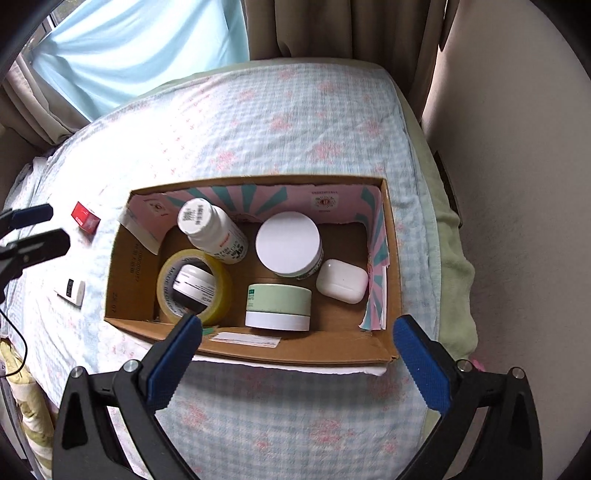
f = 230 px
Given the surface at x=216, y=94 and the surface at x=159, y=270, the farther one from the lens is the surface at x=216, y=94.
The surface at x=348, y=261 has a depth from the camera of 0.274 m.
Measured from the camera, the surface at x=168, y=234 sits behind the surface at x=271, y=198 by 0.073 m.
For the surface at x=223, y=344 versus the surface at x=439, y=89, the deeper object is the surface at x=439, y=89.
Going straight from the surface at x=439, y=89 to the surface at x=348, y=261 covers 0.630 m.
